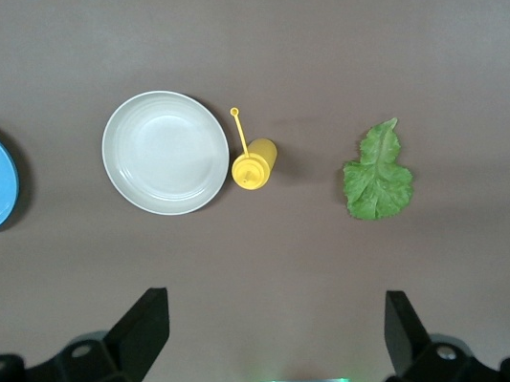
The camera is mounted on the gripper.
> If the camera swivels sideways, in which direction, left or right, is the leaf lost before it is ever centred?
left
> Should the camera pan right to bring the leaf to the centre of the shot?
yes
